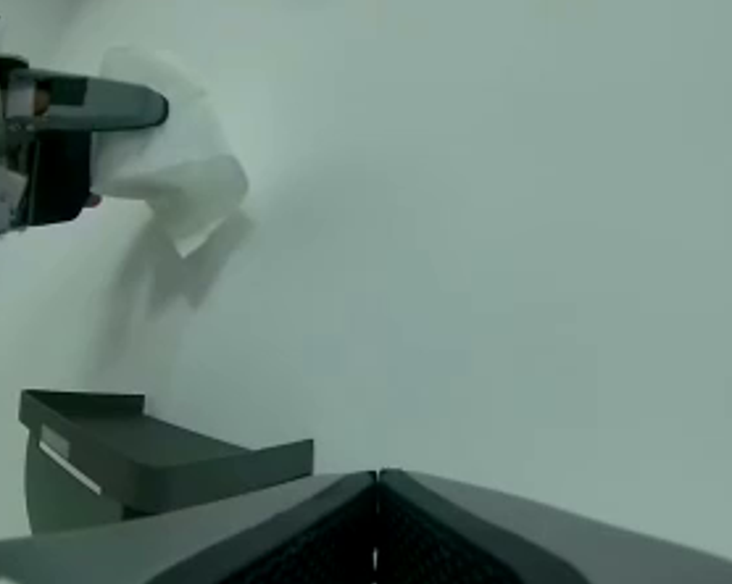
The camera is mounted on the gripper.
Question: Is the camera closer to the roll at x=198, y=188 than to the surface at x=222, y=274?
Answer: Yes.

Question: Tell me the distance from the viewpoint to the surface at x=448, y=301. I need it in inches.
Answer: 8.9 in.

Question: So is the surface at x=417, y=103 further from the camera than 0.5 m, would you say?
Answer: No.

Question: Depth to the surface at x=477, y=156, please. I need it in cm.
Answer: 23.3 cm.

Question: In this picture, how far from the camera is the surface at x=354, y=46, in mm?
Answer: 303 mm.

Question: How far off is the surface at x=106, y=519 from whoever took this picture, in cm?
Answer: 17.0 cm.

